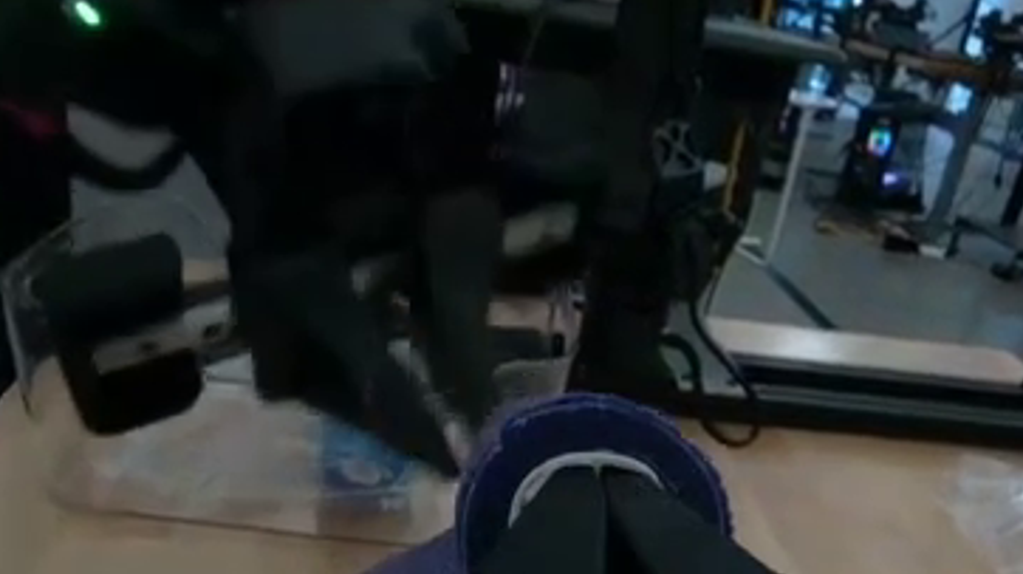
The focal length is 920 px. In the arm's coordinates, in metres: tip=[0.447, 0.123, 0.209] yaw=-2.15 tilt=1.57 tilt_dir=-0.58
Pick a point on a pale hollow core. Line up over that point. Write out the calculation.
Pale hollow core: pixel (575, 465)
Going straight down, the gripper lands at: (598, 495)
Gap right in the image ≈ -0.004 m
Gap up in the image ≈ -0.005 m, ignoring height (the point only appears above the landing spot because of the viewpoint)
Image right, in the arm's axes = (cos(yaw), sin(yaw)) = (cos(-2.15), sin(-2.15)) = (-0.547, -0.837)
Image up, in the arm's axes = (-sin(yaw), cos(yaw)) = (0.837, -0.547)
Move = gap right * image right + gap up * image up = -0.004 * (-0.547, -0.837) + (-0.005) * (0.837, -0.547) = (-0.002, 0.006) m
Goal = tip + move = (0.447, 0.123) + (-0.002, 0.006) = (0.445, 0.129) m
Length of the move = sqrt((-0.002)^2 + 0.006^2) = 0.006 m
Lined up before moving (within 0.02 m)? 0.006 < 0.02, so yes
